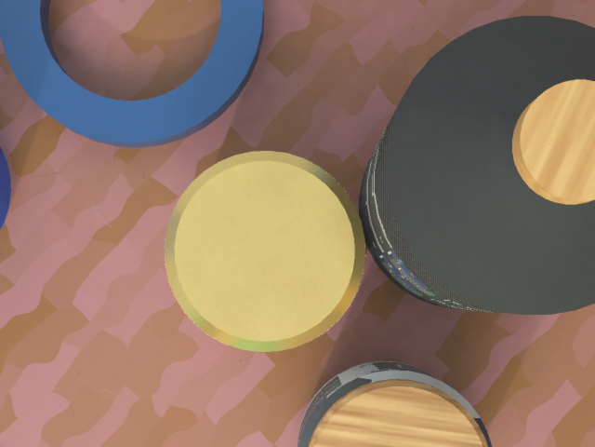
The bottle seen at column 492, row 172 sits 447 millimetres from the camera.
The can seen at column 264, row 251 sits 616 millimetres from the camera.
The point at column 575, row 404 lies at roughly 723 millimetres from the camera.
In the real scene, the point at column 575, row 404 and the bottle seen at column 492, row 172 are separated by 298 millimetres, point to point.
